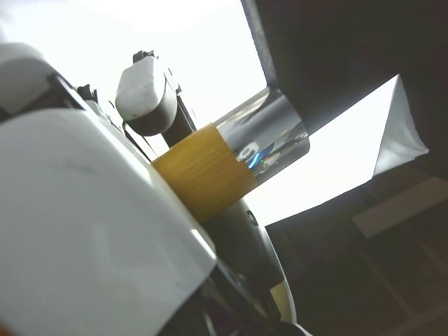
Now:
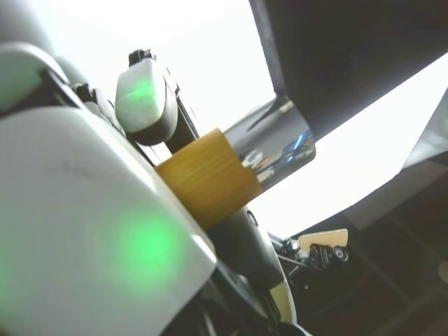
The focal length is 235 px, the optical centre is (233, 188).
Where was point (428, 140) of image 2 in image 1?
[392, 148]
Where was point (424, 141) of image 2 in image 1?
[388, 149]
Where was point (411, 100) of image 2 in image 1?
[355, 110]
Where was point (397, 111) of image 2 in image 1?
[342, 119]
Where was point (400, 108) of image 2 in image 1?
[343, 117]
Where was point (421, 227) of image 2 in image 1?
[435, 242]
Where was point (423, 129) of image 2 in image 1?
[383, 136]
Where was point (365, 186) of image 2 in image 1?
[333, 188]
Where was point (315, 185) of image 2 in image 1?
[272, 181]
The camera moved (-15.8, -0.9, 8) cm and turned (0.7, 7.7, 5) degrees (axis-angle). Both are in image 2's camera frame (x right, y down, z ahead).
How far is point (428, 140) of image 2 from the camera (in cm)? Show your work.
In image 1: (392, 148)
Lens distortion: too large to triangulate
Depth: about 53.6 cm
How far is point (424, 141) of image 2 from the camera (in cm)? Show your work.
In image 1: (388, 149)
Lens distortion: too large to triangulate
Depth: about 53.9 cm
